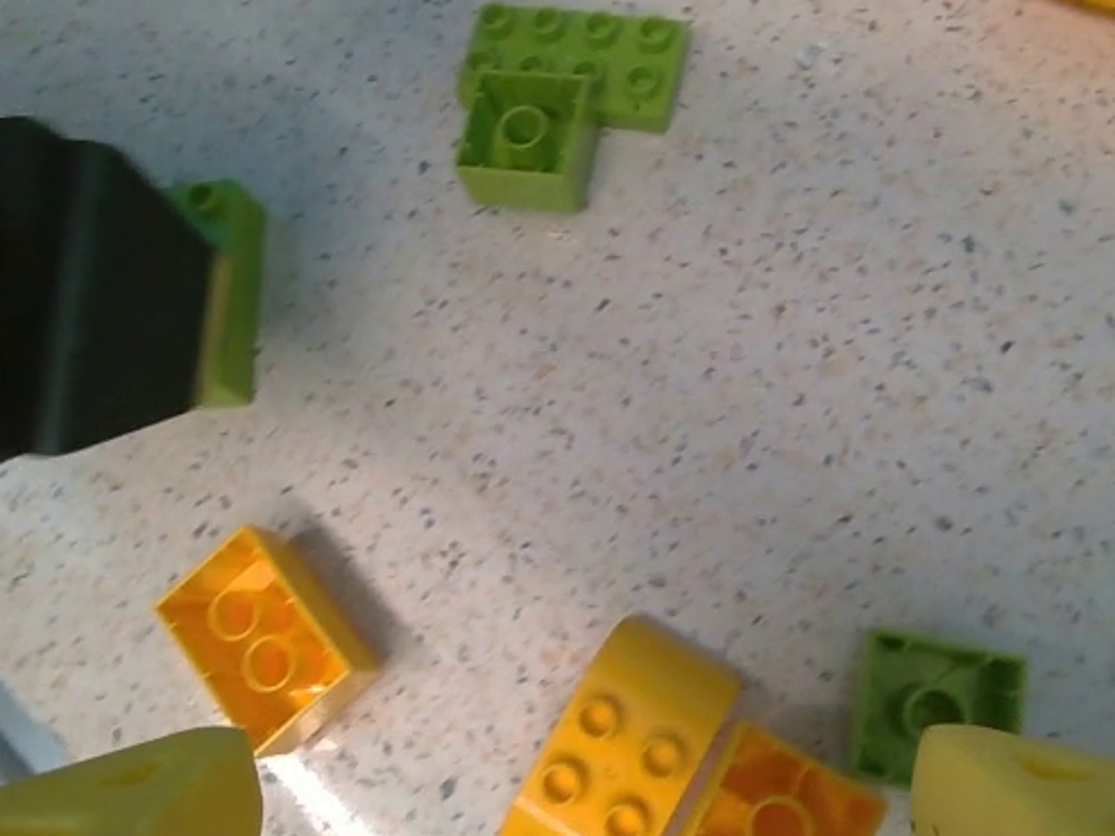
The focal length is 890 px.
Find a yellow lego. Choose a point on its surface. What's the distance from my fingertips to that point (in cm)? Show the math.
Where the fingertips would meet: at (583, 771), depth ≈ 9.3 cm
Yellow lego: at (599, 796), depth ≈ 19.3 cm
Forward = object depth - fingertip depth = 19.3 - 9.3 = 10.0 cm
Right of the fingertips ≈ 0.5 cm
Down from the fingertips ≈ 4.3 cm
Total distance = √(forward² + right² + down²) = √(10.0² + 0.5² + 4.3²) = 10.9 cm
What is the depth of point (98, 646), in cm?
24.5
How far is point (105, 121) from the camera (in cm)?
29.4
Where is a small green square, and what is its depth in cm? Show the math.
Pixel: (921, 683)
Opposite edges: (858, 700), (1015, 731)
Span in the image = √((1015 - 858)² + (731 - 700)²) = 160 px
Actual span ≈ 3.2 cm
Depth = focal length · actual span / span in the image = 890 · 3.2 / 160 = 17.8 cm
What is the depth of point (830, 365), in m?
0.228
